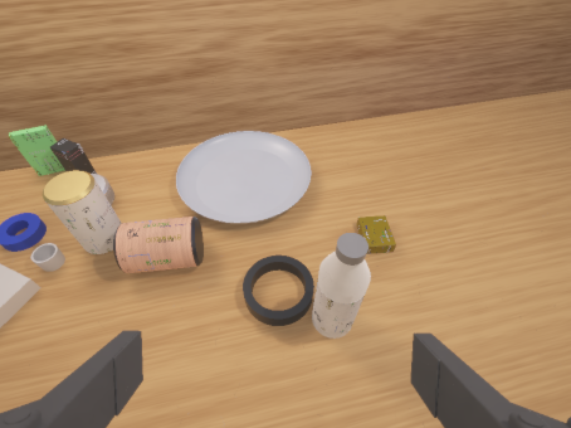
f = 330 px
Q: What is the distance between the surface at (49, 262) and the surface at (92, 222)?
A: 9.8cm
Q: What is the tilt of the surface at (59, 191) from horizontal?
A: 0 degrees
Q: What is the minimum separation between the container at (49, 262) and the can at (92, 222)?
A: 2.8cm
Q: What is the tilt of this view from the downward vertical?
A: 41 degrees
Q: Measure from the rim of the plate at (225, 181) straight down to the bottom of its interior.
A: 2.2cm
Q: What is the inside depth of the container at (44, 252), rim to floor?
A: 2.0cm
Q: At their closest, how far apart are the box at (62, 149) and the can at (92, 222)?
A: 11.5cm
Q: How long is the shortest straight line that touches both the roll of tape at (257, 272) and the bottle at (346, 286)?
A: 0.6cm
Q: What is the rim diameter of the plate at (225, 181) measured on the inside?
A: 24.2cm
